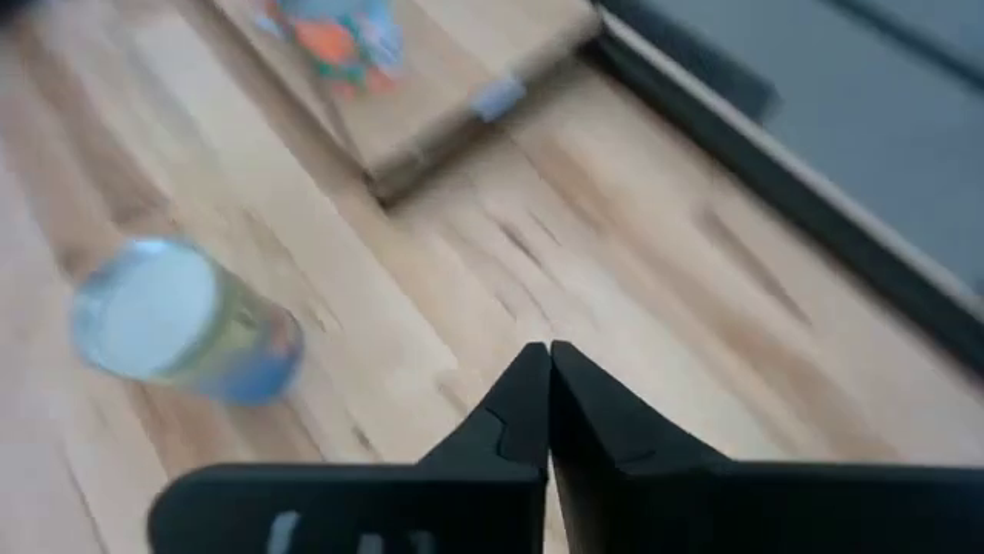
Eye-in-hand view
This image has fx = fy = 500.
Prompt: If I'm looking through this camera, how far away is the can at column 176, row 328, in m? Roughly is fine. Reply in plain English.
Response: In this image, the depth of the can at column 176, row 328 is roughly 0.23 metres.

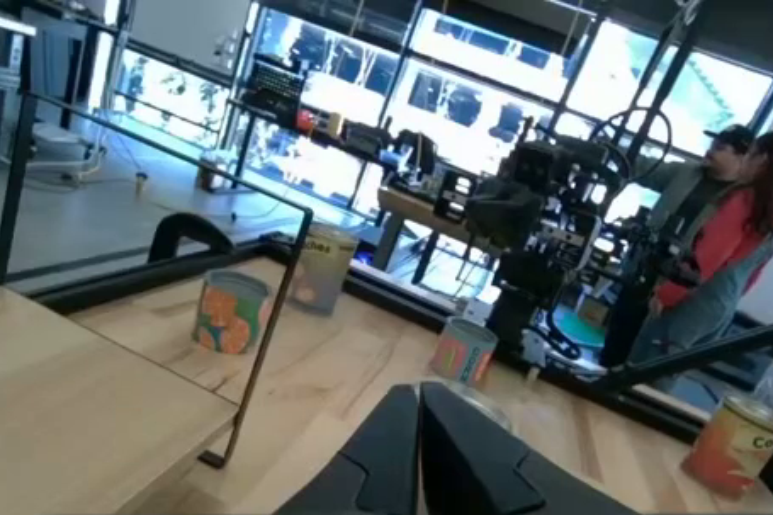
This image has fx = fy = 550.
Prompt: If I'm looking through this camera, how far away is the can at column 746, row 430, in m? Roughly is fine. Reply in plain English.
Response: In this image, the depth of the can at column 746, row 430 is roughly 0.57 metres.

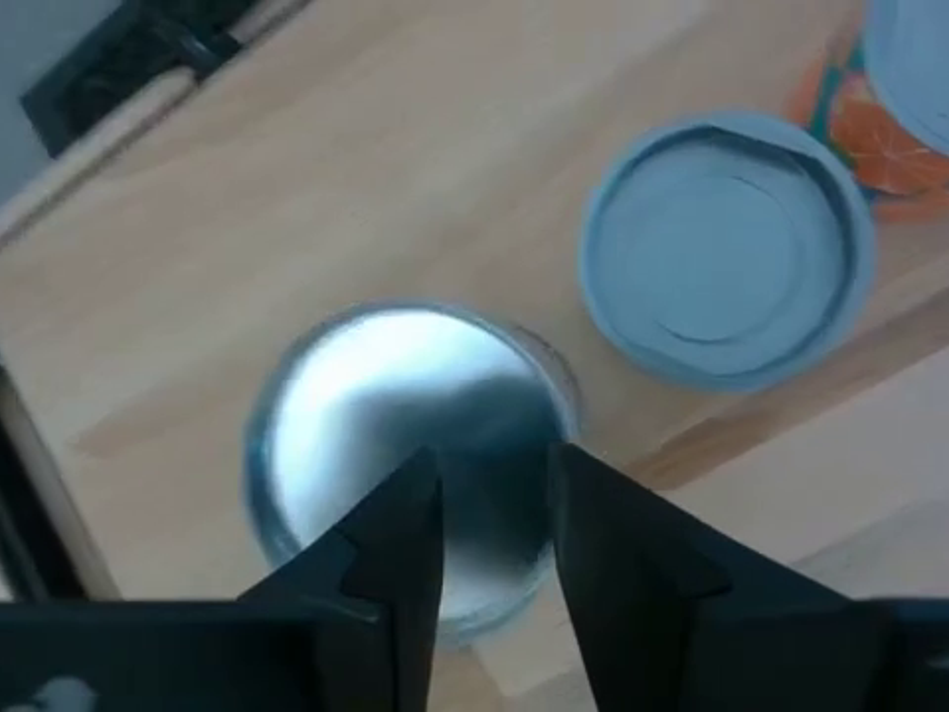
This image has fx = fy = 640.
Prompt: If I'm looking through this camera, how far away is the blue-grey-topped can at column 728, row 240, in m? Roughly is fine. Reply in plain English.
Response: In this image, the depth of the blue-grey-topped can at column 728, row 240 is roughly 0.15 metres.

